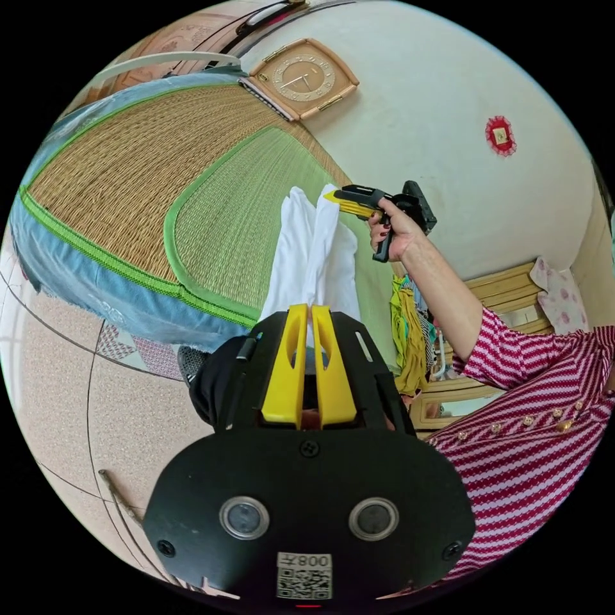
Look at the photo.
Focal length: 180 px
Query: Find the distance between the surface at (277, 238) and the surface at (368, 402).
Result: 34.7 cm
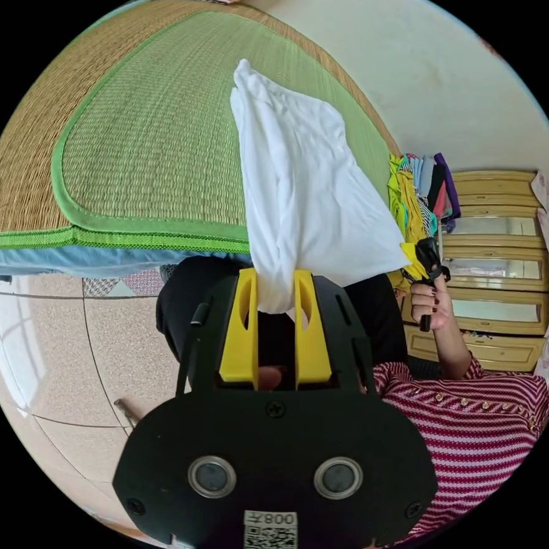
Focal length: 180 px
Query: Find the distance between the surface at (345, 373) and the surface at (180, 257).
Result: 20.3 cm
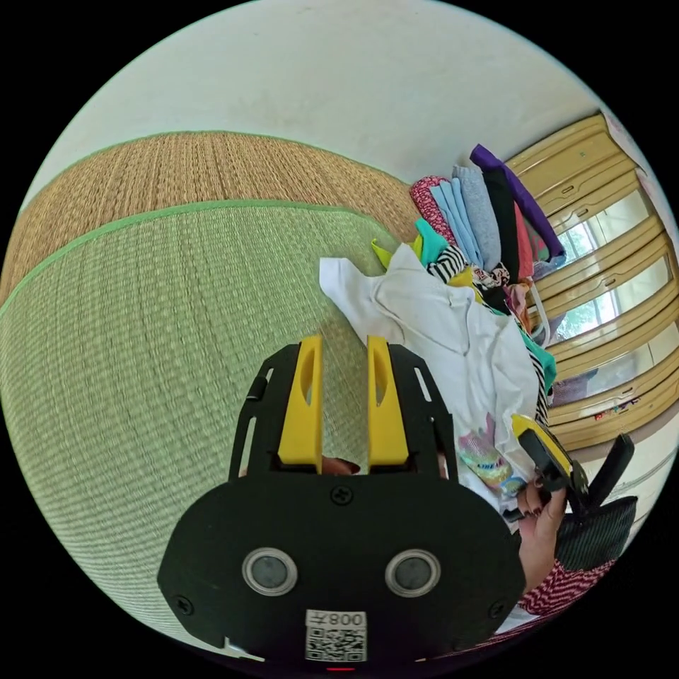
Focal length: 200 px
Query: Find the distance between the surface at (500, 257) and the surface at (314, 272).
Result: 64.2 cm
